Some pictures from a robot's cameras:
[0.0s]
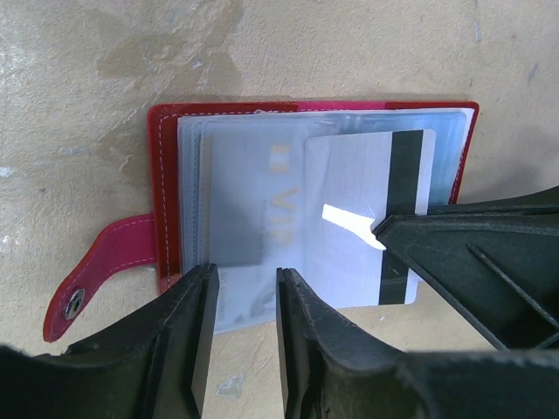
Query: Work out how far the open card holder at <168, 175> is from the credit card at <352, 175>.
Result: approximately 7.6 centimetres
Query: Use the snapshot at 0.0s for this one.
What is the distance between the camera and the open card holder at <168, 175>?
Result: approximately 13.6 centimetres
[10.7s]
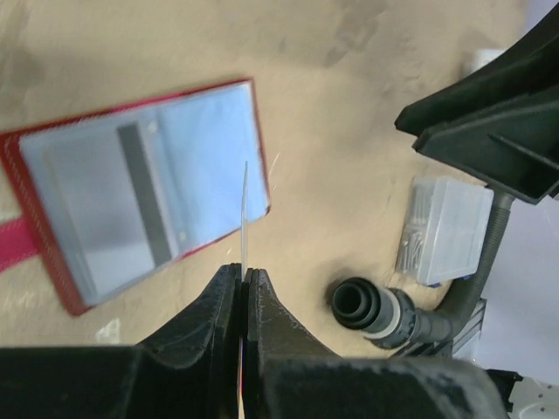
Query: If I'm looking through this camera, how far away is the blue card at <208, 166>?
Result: approximately 24.5 centimetres
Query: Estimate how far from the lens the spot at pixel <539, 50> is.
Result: approximately 21.1 centimetres
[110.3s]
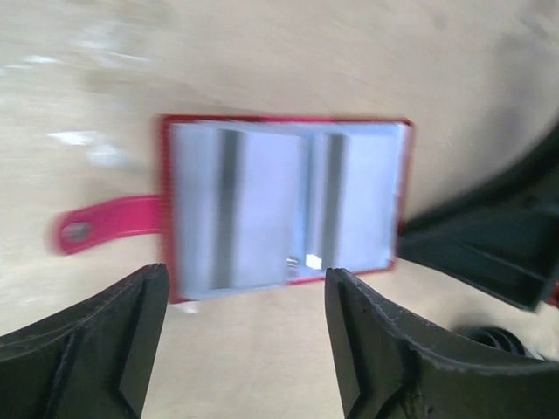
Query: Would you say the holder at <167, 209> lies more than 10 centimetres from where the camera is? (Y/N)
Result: Y
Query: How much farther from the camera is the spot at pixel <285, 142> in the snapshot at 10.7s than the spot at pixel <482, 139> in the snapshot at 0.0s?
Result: 9.6 centimetres
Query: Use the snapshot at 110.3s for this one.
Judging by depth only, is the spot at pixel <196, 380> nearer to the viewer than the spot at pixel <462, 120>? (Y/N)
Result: Y
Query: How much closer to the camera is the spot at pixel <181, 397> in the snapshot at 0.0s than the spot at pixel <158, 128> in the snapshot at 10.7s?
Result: 12.1 centimetres
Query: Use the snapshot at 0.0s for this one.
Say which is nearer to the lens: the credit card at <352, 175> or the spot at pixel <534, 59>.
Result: the credit card at <352, 175>
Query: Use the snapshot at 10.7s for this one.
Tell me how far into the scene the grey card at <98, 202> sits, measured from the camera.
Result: approximately 19.4 centimetres
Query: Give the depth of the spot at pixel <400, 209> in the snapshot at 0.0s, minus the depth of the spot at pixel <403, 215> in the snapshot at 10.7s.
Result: -31.5 centimetres
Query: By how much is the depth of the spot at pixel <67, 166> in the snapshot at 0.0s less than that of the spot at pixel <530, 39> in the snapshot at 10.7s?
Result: 9.5 centimetres
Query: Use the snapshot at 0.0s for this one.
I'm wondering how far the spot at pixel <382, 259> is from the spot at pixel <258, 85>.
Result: approximately 9.7 centimetres
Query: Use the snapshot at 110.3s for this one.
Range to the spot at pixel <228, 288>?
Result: approximately 20.8 centimetres
